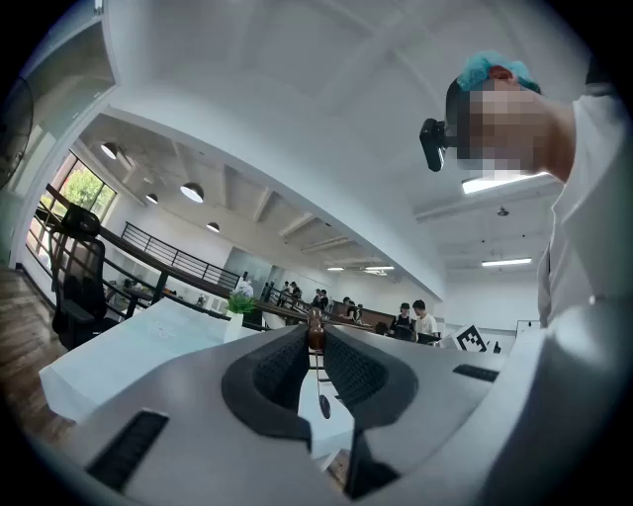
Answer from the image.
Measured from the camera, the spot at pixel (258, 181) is 153 cm away.
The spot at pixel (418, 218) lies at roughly 288 cm from the camera.
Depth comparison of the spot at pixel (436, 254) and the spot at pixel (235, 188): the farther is the spot at pixel (235, 188).
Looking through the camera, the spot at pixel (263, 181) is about 152 cm away.
